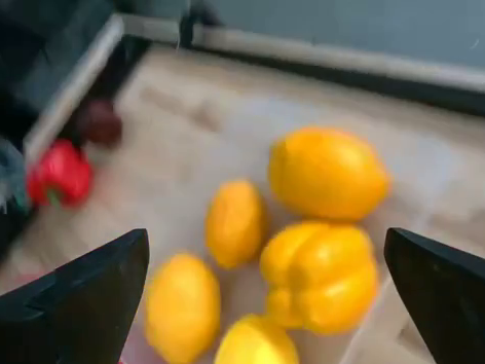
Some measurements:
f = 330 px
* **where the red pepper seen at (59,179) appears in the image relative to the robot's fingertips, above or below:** above
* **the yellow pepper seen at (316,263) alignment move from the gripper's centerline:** right 0.035 metres / down 0.060 metres
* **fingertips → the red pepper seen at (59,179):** 0.419 metres
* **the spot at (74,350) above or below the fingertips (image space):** below
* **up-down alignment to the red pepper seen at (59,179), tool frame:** down 0.090 metres
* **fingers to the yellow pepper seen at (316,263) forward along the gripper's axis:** 0.079 metres
